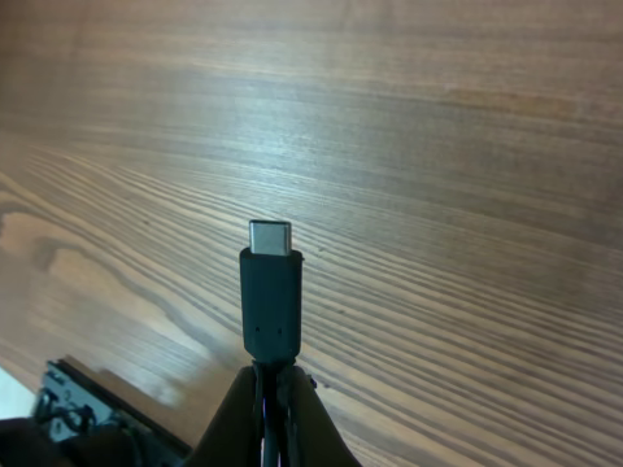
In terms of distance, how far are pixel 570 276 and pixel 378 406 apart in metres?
0.161

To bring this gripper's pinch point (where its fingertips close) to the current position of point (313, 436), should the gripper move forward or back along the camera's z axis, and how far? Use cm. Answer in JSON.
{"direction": "back", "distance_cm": 3.2}

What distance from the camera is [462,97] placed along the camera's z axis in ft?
1.086

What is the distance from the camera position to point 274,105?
1.293ft

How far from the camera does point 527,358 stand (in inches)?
11.61

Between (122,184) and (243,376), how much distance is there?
433 mm

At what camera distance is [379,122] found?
1.159 ft

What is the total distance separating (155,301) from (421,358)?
0.860 ft

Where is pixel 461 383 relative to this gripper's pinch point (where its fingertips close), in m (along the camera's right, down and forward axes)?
(0.114, 0.071, 0.213)

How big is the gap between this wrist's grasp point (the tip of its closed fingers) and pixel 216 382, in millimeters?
316

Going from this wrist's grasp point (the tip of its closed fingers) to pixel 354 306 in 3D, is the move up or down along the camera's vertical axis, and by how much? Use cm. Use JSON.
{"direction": "down", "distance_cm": 2.4}

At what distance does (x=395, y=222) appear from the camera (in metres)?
0.338

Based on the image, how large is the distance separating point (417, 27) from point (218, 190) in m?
0.224

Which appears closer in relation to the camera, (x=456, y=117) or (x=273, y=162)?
(x=456, y=117)

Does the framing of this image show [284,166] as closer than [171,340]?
Yes

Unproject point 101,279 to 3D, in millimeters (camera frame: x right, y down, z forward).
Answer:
(-236, 52, 453)

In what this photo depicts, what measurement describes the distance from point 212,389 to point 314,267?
0.497ft

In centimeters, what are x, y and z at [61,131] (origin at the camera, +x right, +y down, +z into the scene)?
(-32.2, -13.1, 51.1)

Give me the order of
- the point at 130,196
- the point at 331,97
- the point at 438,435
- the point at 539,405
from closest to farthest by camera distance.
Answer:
the point at 539,405
the point at 438,435
the point at 331,97
the point at 130,196

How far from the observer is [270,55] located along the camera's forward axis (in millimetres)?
403

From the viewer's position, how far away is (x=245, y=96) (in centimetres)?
40.8

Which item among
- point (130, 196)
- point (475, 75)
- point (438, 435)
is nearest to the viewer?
point (438, 435)

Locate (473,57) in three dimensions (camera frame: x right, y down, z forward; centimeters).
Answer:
(12.2, -13.4, 33.2)

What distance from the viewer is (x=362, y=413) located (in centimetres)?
33.0

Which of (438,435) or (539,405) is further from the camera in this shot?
(438,435)

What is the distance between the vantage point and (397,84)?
1.154 feet

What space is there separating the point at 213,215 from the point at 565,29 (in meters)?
0.316
